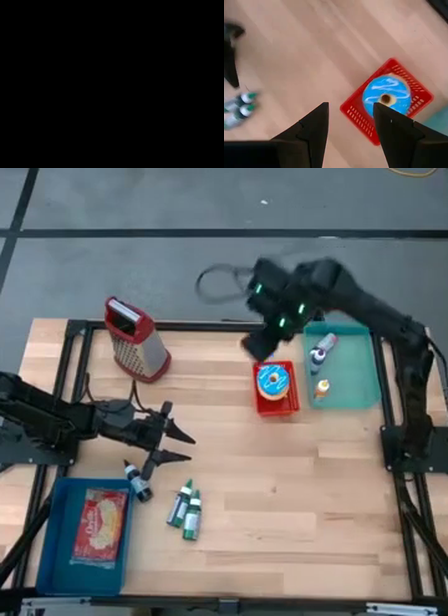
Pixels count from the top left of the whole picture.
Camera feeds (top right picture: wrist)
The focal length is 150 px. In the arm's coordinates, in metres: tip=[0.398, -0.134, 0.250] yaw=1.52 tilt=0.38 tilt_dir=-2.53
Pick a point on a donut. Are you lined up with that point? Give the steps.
Donut: at (386, 96)
Going straight down, the gripper lands at: (366, 86)
Offset right in the picture ≈ 0.035 m
Offset up in the picture ≈ -0.015 m
Picture right, in the arm's axes = (cos(yaw), sin(yaw)) = (cos(1.52), sin(1.52)) = (0.051, 0.999)
Picture up, in the arm's axes = (-sin(yaw), cos(yaw)) = (-0.999, 0.051)
Move = offset right × picture right + offset up × picture up = 0.035 × (0.051, 0.999) + (-0.015) × (-0.999, 0.051) = (0.017, 0.034) m
Target = tip + move = (0.398, -0.134) + (0.017, 0.034) = (0.415, -0.100) m
Distance to move = √(0.017² + 0.034²) = 0.038 m
Lined up (within 0.02 m)? 0.038 ≥ 0.02, so no
